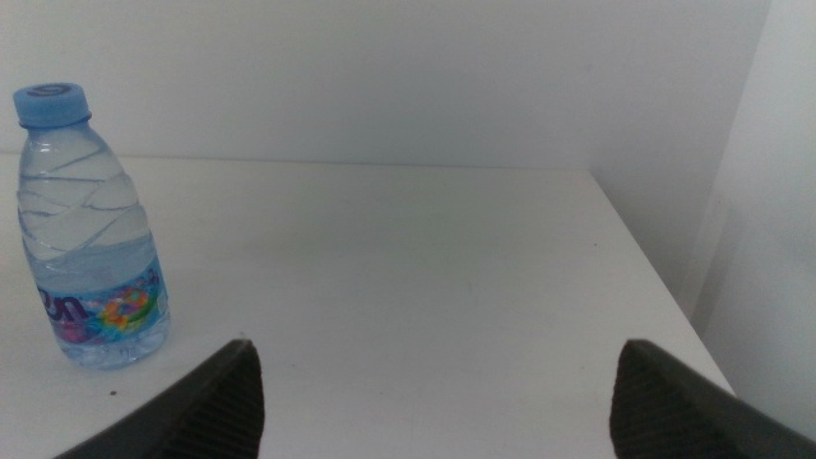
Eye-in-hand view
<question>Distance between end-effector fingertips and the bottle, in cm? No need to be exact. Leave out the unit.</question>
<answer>26</answer>
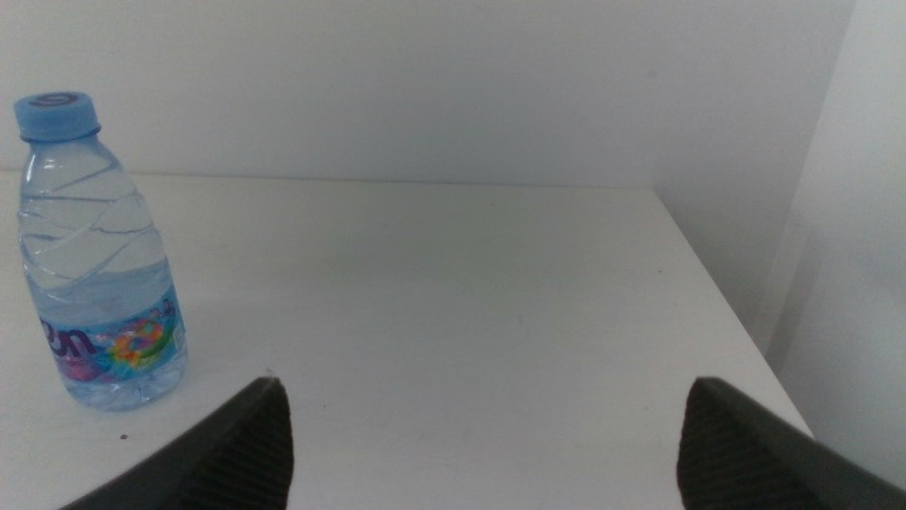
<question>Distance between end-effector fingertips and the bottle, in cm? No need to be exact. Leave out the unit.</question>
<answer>26</answer>
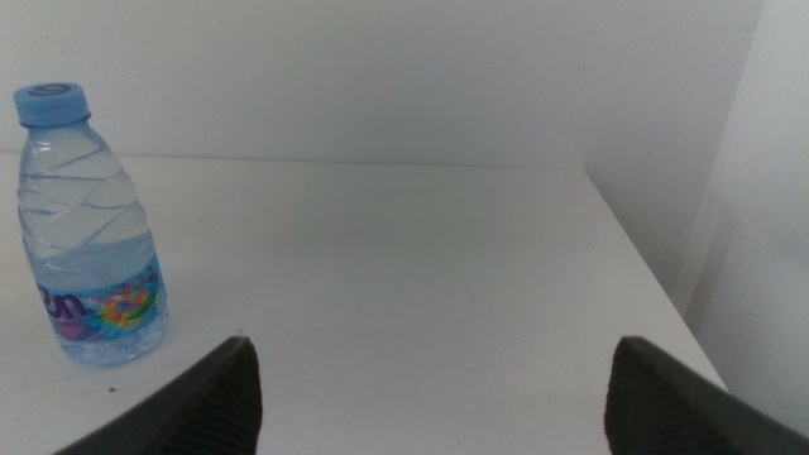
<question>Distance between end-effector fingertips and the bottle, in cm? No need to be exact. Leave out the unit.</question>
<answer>26</answer>
